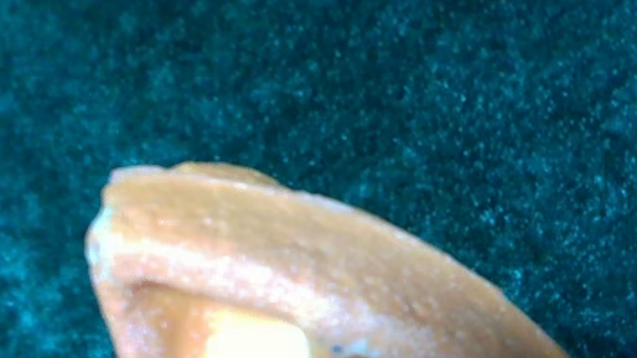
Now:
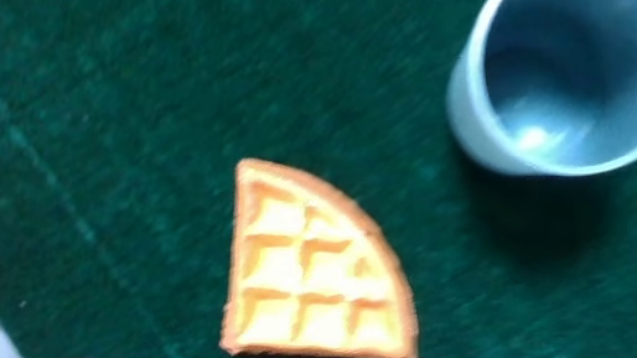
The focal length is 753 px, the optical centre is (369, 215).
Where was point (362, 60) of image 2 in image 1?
out of view
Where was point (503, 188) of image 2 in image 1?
out of view
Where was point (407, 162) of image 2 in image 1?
[633, 117]
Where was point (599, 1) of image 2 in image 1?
out of view
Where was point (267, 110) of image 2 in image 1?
out of view
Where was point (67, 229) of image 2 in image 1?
out of view
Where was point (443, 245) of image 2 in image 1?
out of view
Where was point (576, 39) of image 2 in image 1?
out of view
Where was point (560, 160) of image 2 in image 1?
out of view
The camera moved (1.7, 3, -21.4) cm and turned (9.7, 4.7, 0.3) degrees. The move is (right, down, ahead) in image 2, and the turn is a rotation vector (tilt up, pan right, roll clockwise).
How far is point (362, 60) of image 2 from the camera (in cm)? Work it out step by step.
Same point in image 1: out of view, so can't triangulate
Estimated depth ~ 34.5 cm
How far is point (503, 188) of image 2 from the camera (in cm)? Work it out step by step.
Same point in image 1: out of view, so can't triangulate
Estimated depth ~ 34.9 cm
